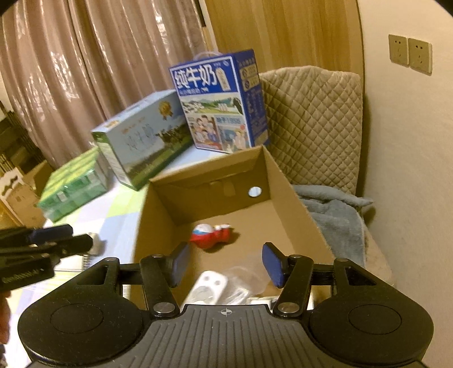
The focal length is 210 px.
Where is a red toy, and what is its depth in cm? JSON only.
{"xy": [205, 235], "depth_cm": 35.3}
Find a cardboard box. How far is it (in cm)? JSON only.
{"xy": [219, 90], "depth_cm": 46.7}
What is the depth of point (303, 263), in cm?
8.7
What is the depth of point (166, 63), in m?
1.16
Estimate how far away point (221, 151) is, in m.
0.62
